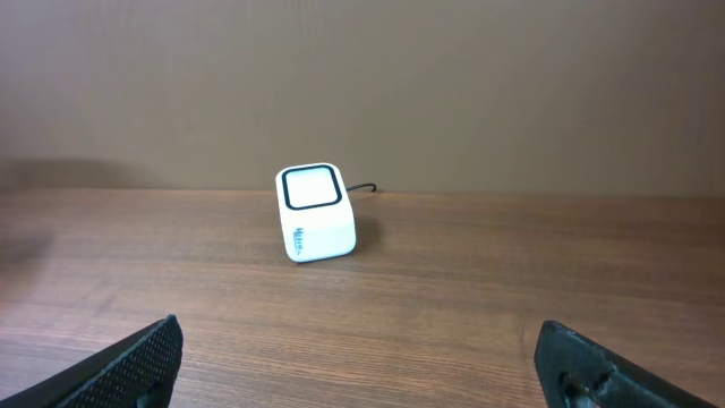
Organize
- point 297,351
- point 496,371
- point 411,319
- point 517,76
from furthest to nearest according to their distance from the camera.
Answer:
point 517,76 > point 411,319 > point 297,351 > point 496,371

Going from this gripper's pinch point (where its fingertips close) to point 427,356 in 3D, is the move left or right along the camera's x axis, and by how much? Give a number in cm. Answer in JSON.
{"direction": "right", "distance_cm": 6.0}

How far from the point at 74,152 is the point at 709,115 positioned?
1085 mm

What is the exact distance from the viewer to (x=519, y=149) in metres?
0.567

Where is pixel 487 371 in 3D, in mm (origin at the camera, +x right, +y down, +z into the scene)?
(106, 139, 301)

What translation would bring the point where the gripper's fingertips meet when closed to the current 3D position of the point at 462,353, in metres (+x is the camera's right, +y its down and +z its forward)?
(0.091, 0.096, 0.225)

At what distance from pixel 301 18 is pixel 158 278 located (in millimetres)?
413

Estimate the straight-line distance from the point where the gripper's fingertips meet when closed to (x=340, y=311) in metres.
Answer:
0.295

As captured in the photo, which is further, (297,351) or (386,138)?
(386,138)

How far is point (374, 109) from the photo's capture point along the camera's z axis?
0.584 m

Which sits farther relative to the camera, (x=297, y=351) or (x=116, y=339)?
(x=116, y=339)

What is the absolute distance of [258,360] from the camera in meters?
0.327

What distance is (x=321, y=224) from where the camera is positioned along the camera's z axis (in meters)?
0.449

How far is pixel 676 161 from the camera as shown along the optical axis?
53.3 cm

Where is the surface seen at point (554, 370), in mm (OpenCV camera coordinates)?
(46, 39, 86)

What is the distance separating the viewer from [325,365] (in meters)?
0.318

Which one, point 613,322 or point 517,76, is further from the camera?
point 517,76

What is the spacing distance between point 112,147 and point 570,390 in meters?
0.840

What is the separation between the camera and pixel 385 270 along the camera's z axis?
43.6cm

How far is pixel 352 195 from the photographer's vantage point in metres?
0.637

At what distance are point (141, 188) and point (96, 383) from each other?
0.781m

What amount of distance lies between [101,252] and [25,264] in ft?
0.313

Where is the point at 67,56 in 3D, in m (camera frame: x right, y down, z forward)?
(-0.519, -0.261, 0.647)

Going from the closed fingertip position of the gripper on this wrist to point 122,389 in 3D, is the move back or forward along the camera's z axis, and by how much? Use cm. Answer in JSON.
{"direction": "back", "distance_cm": 2.3}

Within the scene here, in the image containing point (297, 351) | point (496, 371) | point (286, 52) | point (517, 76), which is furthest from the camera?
point (286, 52)

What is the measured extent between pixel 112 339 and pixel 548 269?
47.0 cm

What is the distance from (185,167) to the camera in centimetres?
70.3
